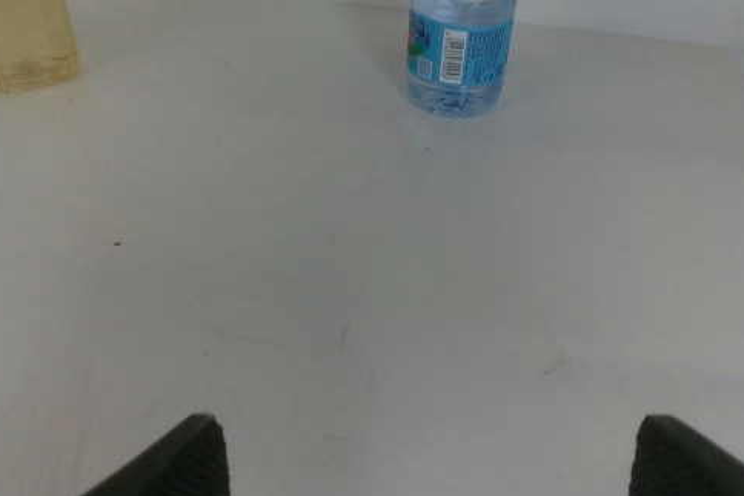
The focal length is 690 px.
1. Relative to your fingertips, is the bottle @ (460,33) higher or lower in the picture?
higher
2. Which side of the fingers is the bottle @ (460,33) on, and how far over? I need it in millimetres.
31 mm to the right
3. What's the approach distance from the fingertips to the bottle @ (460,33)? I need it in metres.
0.358 m
